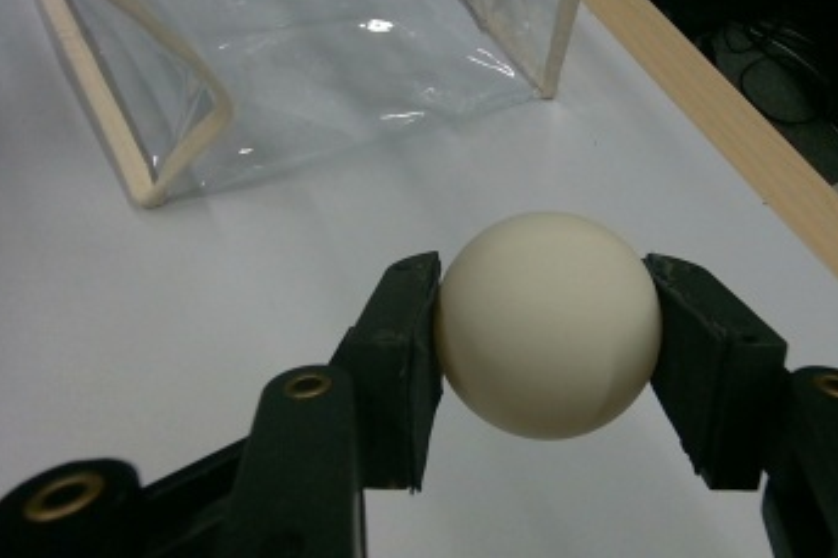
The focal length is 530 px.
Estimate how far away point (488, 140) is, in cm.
31.9
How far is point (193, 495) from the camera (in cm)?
6.3
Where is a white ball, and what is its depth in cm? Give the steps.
Location: (546, 317)
Edges: (548, 213), (548, 437)
Apparent size = 437 - 213 = 224 px
Physical size ~ 3.7 cm
Distance = focal length * physical size / apparent size = 530 * 3.7 / 224 = 8.8 cm
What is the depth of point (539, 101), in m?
0.347
